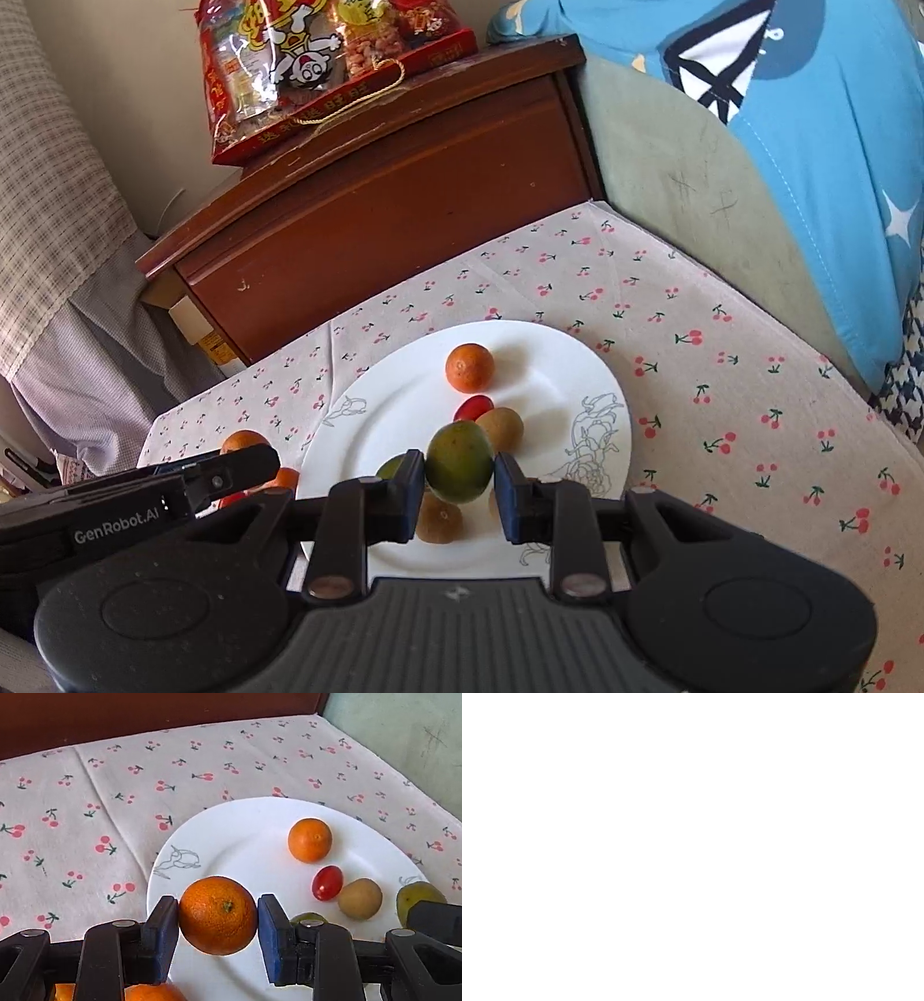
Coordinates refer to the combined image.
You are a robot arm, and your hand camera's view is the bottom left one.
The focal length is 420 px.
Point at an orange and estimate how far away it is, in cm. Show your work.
Position in the image: (217, 914)
Endpoints: (217, 876), (217, 955)
Size in the image = 955 - 876 = 79 px
Real size ≈ 2.8 cm
Distance = focal length * real size / size in the image = 420 * 2.8 / 79 = 14.9 cm
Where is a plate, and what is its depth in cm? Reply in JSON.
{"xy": [248, 820], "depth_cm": 29.9}
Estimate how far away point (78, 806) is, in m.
0.289
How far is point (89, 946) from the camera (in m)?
0.089
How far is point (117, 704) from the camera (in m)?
0.361
